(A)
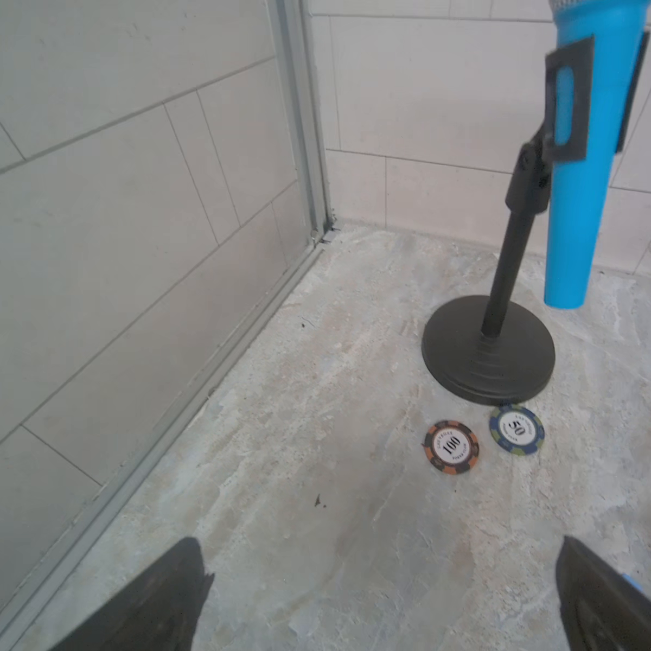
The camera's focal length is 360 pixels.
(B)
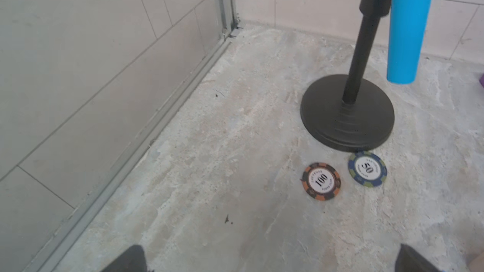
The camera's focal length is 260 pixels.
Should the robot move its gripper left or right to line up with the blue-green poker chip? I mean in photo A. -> right
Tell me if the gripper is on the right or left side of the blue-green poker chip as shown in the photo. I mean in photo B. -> left
